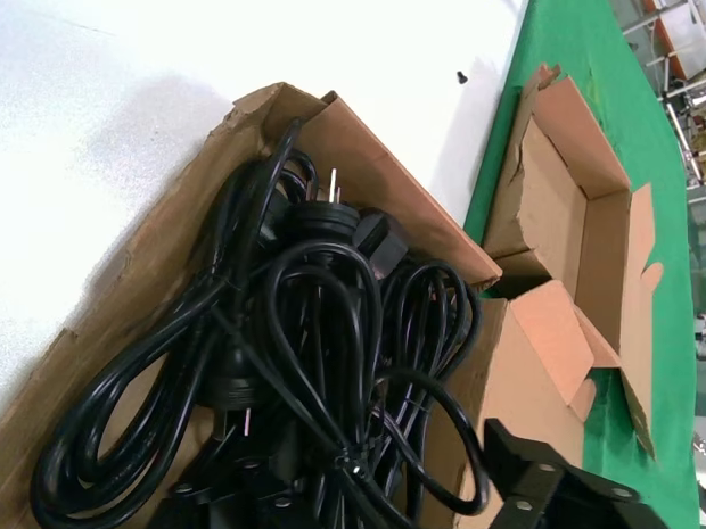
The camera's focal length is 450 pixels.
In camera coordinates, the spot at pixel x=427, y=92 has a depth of 39 cm.
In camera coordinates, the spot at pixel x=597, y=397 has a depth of 47 cm.
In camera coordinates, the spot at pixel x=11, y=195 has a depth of 18 cm.
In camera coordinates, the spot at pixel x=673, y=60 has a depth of 437 cm.
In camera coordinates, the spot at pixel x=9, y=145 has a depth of 19 cm.
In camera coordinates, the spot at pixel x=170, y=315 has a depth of 19 cm.
